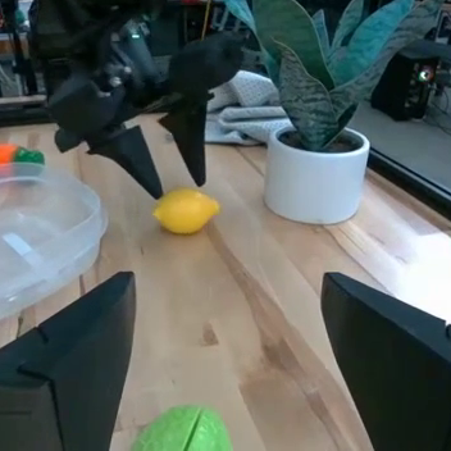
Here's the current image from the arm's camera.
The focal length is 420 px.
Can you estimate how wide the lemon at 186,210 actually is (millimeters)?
48 millimeters.
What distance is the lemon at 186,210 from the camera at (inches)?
14.8 inches.
